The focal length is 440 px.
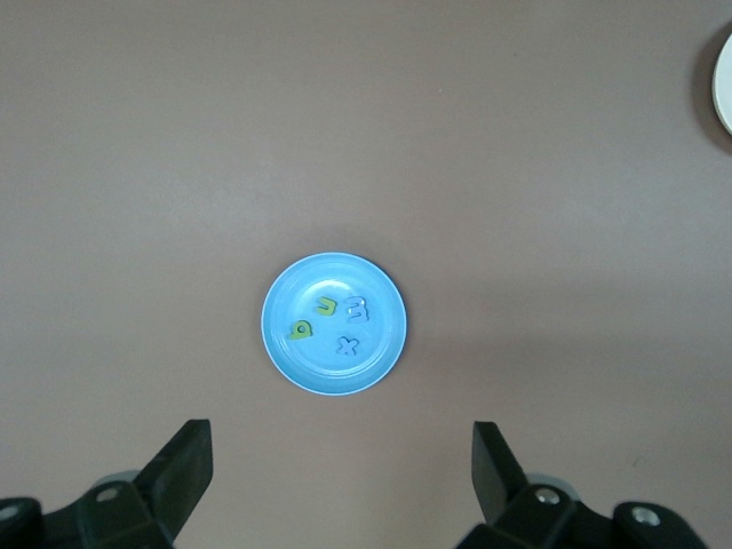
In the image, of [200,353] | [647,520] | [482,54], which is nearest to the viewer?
[647,520]

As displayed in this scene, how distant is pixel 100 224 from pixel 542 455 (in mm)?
722

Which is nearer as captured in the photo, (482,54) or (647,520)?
(647,520)

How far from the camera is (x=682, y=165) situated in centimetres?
60.3

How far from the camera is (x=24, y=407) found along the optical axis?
657 millimetres

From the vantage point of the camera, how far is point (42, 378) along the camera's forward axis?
65.2cm

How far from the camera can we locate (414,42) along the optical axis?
59.8 cm

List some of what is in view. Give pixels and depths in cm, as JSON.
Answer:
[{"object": "green letter", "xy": [300, 329], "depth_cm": 62.6}]

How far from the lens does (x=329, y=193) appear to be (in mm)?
618

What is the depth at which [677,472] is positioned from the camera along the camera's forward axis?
64.0 centimetres

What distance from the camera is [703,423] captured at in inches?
24.93

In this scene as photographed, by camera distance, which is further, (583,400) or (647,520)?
(583,400)

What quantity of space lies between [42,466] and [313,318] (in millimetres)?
474

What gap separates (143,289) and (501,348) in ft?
1.709

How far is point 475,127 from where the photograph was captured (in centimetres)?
60.5

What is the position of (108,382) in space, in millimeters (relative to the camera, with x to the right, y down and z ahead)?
(-387, 153, 651)

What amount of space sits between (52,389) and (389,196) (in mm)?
574

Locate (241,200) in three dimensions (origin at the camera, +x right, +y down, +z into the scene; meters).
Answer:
(-0.179, -0.110, 0.622)
